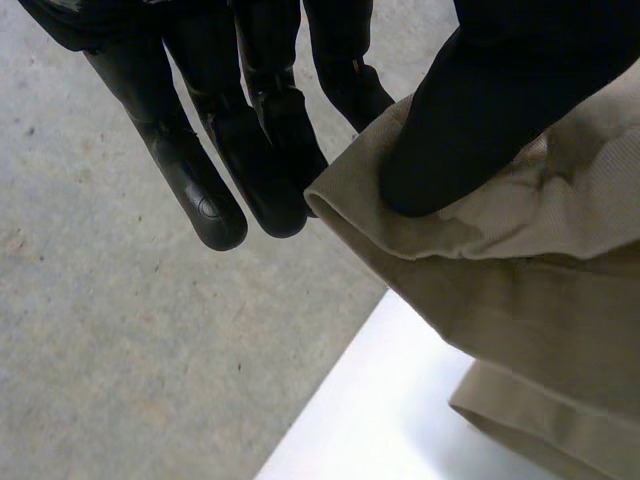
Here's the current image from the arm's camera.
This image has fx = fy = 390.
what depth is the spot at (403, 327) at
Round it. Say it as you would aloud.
forty centimetres

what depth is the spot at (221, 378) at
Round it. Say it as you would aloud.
fifty centimetres

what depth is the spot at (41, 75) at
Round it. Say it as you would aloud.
fifty centimetres

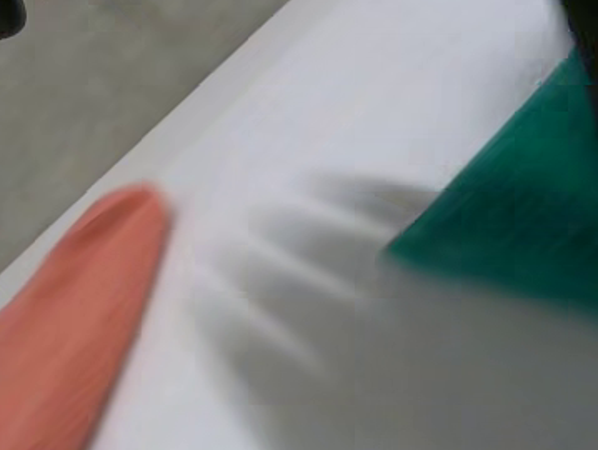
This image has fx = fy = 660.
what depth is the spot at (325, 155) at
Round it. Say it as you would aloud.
twenty-nine centimetres

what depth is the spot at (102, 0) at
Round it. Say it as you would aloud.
fifty-eight centimetres

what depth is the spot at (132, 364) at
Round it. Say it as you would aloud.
twenty-six centimetres

